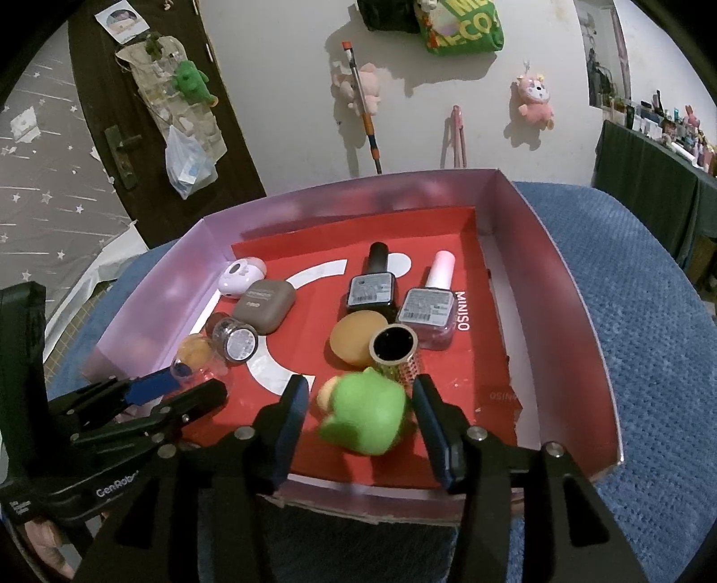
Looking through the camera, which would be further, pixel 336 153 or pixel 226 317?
pixel 336 153

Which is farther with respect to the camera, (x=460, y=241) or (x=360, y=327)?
(x=460, y=241)

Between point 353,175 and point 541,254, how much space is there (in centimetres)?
132.9

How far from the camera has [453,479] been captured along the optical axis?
0.063 metres

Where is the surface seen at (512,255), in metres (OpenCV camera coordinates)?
(0.110, -0.040, 0.173)

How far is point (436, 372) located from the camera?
0.153m

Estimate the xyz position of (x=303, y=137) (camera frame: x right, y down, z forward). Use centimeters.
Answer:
(-27.8, -86.6, 114.5)

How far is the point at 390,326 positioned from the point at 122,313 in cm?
23.2

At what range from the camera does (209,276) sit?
0.952 ft

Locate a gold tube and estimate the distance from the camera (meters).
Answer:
(395, 350), 0.144 meters

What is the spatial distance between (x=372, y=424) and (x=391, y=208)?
7.40 inches

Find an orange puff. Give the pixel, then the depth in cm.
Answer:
[356, 340], 16.3 cm

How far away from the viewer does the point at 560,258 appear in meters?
0.100

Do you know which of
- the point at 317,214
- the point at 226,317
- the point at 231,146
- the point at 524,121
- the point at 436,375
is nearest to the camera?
the point at 436,375

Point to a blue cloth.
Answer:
[649, 358]

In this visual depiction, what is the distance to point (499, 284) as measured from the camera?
0.184 m

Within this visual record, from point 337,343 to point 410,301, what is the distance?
52mm

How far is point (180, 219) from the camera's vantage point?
0.863 meters

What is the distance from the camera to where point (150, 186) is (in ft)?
2.290

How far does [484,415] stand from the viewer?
12.6cm
